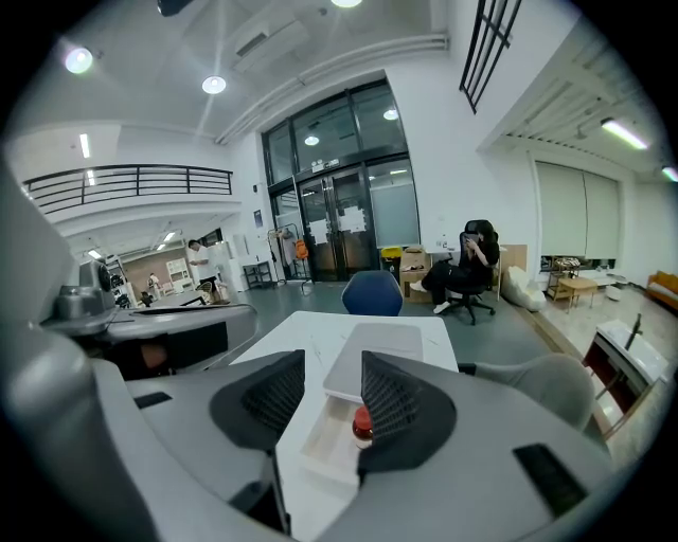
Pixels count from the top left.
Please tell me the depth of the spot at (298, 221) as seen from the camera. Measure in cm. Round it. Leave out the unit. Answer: 370
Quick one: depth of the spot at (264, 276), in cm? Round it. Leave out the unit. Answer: 419
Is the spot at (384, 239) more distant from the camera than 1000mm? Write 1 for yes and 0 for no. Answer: 1
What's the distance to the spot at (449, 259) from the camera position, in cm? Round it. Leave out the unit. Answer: 179
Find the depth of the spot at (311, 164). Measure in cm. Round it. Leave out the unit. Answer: 307
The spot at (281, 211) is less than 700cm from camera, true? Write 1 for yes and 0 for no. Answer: 1
